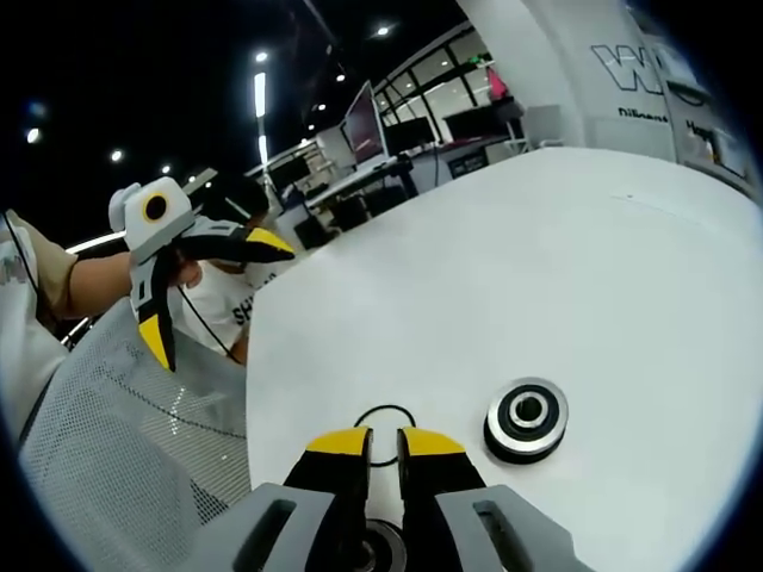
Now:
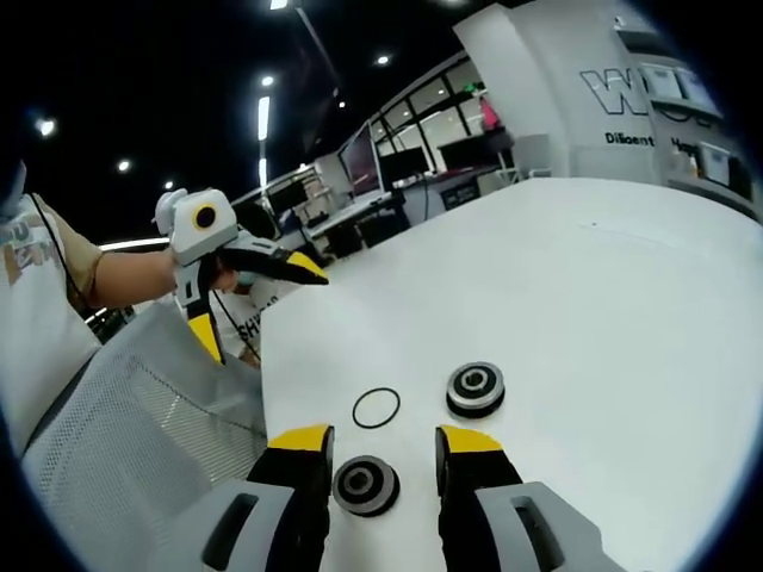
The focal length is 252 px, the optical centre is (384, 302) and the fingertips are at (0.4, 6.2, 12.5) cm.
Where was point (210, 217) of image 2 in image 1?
[161, 207]
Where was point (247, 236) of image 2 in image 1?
[205, 221]
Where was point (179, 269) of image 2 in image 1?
[135, 269]
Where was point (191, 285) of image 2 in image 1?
[144, 285]
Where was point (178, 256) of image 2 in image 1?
[132, 255]
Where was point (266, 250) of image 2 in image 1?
[224, 232]
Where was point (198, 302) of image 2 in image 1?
[149, 302]
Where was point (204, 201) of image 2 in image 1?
[153, 191]
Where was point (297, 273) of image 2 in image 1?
[261, 251]
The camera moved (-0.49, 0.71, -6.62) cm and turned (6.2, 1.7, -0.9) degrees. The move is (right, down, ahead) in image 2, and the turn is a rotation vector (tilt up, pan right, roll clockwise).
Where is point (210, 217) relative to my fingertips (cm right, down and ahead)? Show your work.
In image 1: (161, 207)
Lens distortion: too large to triangulate
Depth ≈ 19.6 cm
Right of the camera ≈ -17.2 cm
Down from the camera ≈ -8.5 cm
From the fingertips = (right, down, depth) - fingertips = (-17.2, -8.5, 19.6) - (0.4, 6.2, 12.5) = (-17.6, -14.7, 7.1) cm
Between the fingers? no
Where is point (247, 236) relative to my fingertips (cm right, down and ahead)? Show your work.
In image 1: (205, 221)
Lens distortion: too large to triangulate
Depth ≈ 24.7 cm
Right of the camera ≈ -15.4 cm
Down from the camera ≈ -7.5 cm
From the fingertips = (right, down, depth) - fingertips = (-15.4, -7.5, 24.7) - (0.4, 6.2, 12.5) = (-15.8, -13.7, 12.2) cm
Between the fingers? no
